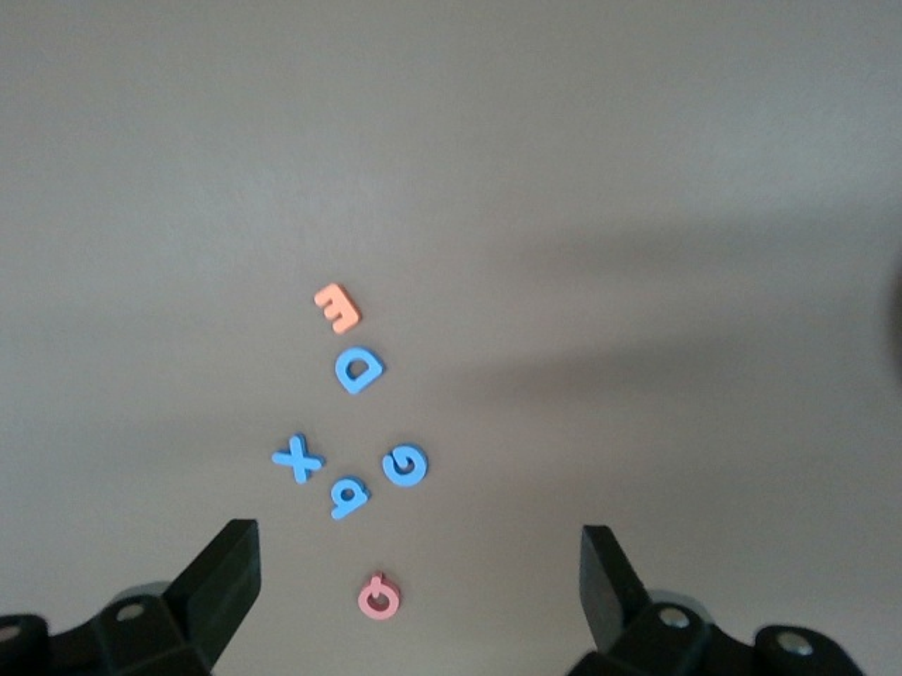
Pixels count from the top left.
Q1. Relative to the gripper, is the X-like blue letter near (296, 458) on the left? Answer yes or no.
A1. Yes.

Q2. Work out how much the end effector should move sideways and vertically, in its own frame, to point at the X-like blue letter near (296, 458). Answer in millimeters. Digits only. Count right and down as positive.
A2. (-111, 47)

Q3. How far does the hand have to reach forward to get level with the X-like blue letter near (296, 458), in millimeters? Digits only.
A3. 248

